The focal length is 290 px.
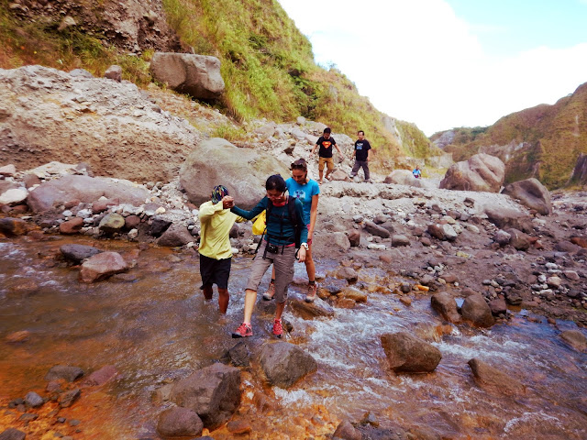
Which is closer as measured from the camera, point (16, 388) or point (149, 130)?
point (16, 388)

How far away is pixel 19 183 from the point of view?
6922 millimetres

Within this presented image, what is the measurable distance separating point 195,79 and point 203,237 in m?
9.80

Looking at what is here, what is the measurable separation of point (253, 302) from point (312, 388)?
1129mm

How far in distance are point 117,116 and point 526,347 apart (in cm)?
1068

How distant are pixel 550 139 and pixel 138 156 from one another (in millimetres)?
51946

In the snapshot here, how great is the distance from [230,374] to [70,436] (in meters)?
1.19

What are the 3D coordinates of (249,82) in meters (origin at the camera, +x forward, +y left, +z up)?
(15.72, 2.39, 7.38)

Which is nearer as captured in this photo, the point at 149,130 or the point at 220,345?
the point at 220,345

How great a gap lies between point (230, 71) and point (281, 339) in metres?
14.3

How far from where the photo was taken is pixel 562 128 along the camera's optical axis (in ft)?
132

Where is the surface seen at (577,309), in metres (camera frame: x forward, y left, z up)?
(5.27, -5.12, -1.61)

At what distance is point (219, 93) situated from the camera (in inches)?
484

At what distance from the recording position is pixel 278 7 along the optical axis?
23203 millimetres

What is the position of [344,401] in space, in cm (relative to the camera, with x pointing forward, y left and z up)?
(288, -50, -180)

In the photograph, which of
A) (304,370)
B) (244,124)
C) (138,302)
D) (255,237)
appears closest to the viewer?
(304,370)

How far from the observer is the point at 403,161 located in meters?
23.8

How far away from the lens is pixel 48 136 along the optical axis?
7.67m

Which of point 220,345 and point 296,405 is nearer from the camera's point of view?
point 296,405

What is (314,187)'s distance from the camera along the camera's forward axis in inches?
177

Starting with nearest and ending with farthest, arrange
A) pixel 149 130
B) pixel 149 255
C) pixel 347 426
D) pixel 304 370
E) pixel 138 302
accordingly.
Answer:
pixel 347 426 < pixel 304 370 < pixel 138 302 < pixel 149 255 < pixel 149 130

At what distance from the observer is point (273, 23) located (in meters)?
21.6

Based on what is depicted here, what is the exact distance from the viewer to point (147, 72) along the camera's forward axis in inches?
432
